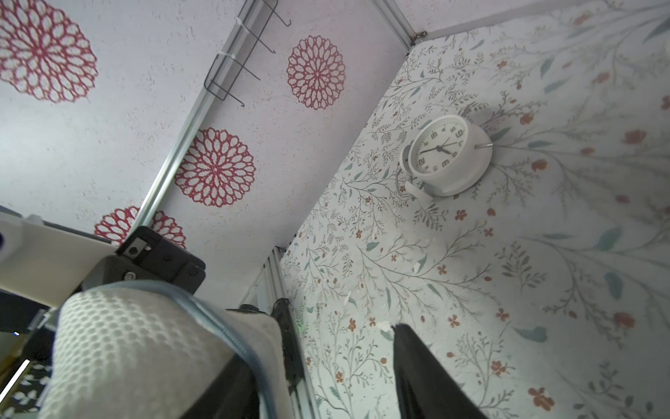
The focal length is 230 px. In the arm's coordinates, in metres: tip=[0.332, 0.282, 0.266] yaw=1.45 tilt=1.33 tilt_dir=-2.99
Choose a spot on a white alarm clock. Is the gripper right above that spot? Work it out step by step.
White alarm clock: pixel (445, 157)
Going straight down, the gripper lands at: (528, 397)
Gap right in the picture ≈ 0.035 m, after correcting for the viewing angle (in raw pixels, the point is left of the landing spot)
Gap up in the picture ≈ 0.263 m
Picture right, in the arm's axes = (cos(yaw), sin(yaw)) = (cos(1.45), sin(1.45)) = (0.121, 0.993)
Picture up, in the arm's axes = (-sin(yaw), cos(yaw)) = (-0.993, 0.121)
Move = gap right × picture right + gap up × picture up = 0.035 × (0.121, 0.993) + 0.263 × (-0.993, 0.121) = (-0.257, 0.067) m
New position = tip + move = (0.332, 0.282) + (-0.257, 0.067) = (0.075, 0.349) m
Distance to move = √((-0.257)² + 0.067²) = 0.266 m
Lined up (within 0.02 m)? 0.266 ≥ 0.02, so no
